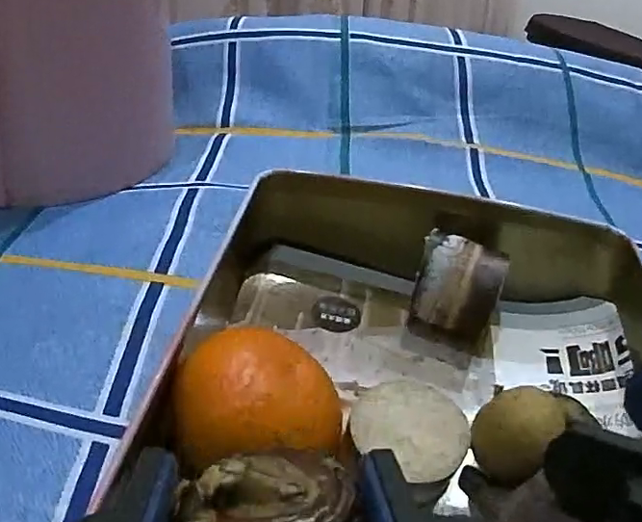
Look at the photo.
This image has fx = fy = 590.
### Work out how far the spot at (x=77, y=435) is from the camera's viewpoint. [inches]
around 6.5 inches

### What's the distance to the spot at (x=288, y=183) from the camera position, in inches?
around 8.8 inches

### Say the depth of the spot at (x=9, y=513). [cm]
around 13.7 centimeters

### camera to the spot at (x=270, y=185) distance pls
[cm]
around 22.1 centimeters

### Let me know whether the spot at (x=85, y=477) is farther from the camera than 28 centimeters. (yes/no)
no

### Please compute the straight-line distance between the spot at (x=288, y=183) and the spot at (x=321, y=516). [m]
around 0.149 meters

